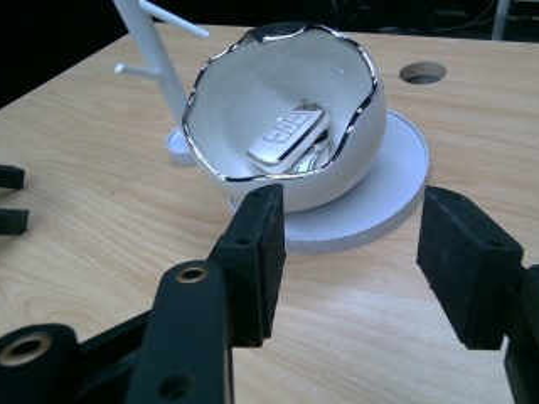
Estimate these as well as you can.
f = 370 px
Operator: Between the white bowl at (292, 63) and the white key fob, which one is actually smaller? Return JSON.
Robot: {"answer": "white key fob"}
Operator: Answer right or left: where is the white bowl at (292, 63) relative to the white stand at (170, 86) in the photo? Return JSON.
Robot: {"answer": "right"}
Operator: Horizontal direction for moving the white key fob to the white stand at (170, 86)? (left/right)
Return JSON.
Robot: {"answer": "left"}
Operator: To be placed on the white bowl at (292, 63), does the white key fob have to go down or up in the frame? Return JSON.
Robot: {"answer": "up"}
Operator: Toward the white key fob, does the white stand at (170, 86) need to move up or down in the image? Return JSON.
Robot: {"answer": "down"}
